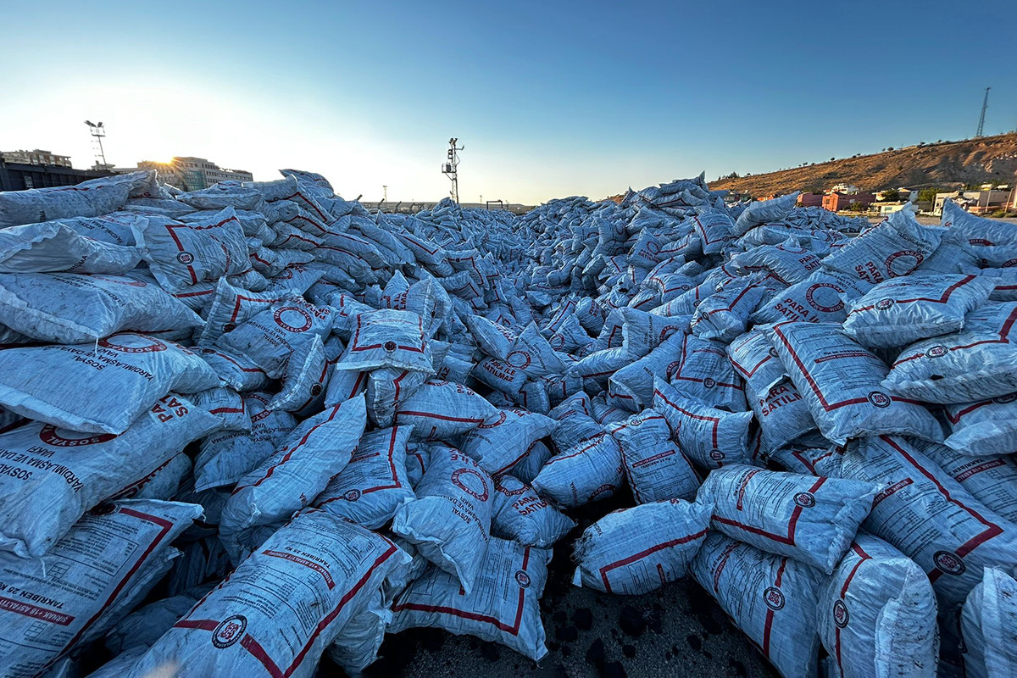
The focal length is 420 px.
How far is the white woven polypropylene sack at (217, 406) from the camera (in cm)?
187.1
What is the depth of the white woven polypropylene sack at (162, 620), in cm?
139.2
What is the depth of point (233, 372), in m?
2.100
